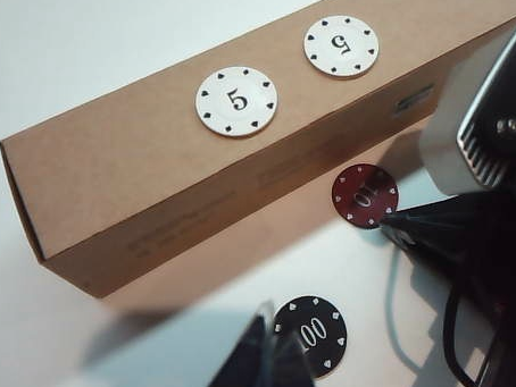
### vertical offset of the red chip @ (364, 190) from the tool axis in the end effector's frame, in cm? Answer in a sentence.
For the arm to point straight at the red chip @ (364, 190), its up/down shift in gripper coordinates is 9.5 cm down.

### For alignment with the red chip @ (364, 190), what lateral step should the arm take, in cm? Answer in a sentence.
Measured sideways from the fingers, the position of the red chip @ (364, 190) is 3.3 cm to the right.

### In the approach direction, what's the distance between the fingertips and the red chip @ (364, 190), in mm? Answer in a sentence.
The approach depth from the fingertips to the red chip @ (364, 190) is about 181 mm.

